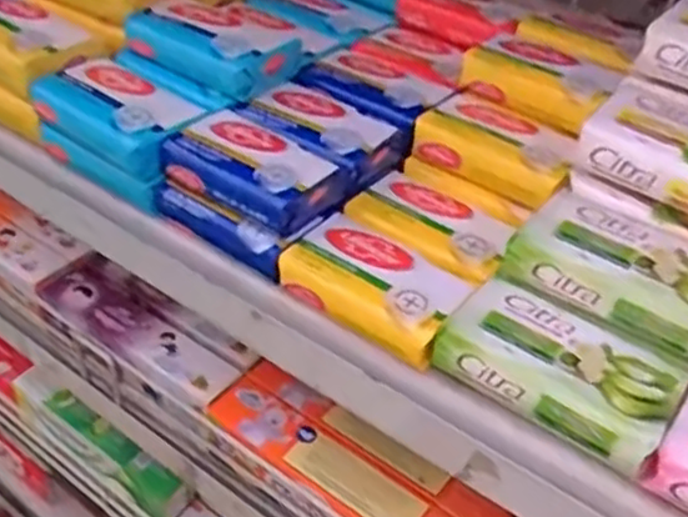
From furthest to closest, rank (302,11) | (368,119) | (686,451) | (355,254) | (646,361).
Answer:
1. (302,11)
2. (368,119)
3. (355,254)
4. (646,361)
5. (686,451)

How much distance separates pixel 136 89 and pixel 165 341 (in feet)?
0.508

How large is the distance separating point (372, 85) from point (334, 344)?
0.157 meters

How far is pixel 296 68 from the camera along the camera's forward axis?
420 mm

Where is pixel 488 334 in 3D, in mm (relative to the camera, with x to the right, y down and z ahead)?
(54, 29, 303)

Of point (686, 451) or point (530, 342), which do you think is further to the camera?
point (530, 342)

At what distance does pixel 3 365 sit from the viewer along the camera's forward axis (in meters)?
0.620

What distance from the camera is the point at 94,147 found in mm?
372

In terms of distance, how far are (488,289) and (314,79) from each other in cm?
17.1

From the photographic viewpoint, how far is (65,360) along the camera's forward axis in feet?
1.613

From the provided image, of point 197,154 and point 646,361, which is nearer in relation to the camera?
point 646,361

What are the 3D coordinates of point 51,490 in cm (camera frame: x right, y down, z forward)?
(-28.7, 22.8, 72.8)

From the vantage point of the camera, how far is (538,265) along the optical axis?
0.315 m

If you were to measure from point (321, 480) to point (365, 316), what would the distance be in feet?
0.397

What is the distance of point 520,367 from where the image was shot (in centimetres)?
29.5

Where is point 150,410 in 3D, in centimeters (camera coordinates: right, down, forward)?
(-12.0, 9.4, 46.7)

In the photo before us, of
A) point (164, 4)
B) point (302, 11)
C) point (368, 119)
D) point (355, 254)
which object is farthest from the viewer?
point (302, 11)

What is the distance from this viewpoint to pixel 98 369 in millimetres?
480

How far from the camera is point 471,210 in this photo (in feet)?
1.229

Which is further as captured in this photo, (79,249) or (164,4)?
(79,249)

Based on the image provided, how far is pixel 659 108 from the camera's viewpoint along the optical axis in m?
0.343

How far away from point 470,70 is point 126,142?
0.181 m

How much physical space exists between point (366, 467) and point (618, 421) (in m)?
0.156
